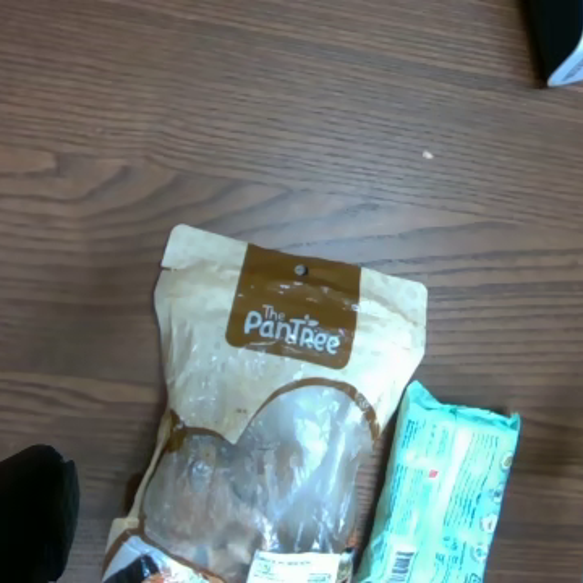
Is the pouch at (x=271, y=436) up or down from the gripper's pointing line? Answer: Down
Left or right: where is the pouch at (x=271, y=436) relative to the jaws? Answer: Left
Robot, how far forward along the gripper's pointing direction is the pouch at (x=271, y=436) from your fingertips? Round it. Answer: 0.15 m
